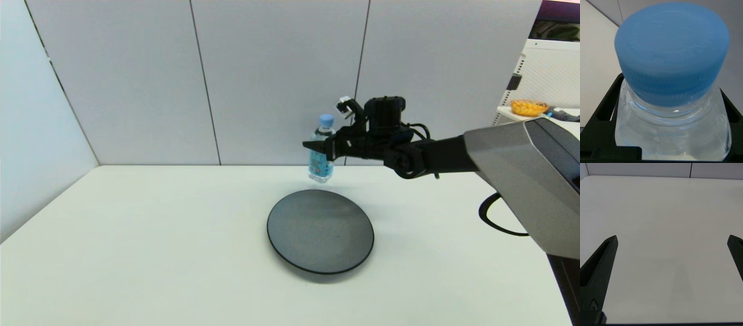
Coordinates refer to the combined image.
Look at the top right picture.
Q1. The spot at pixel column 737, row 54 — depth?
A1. About 17.8cm

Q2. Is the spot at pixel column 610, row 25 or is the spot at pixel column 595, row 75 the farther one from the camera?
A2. The spot at pixel column 610, row 25

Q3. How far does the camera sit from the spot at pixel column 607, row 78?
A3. About 30.5cm

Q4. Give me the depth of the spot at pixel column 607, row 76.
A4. About 30.9cm

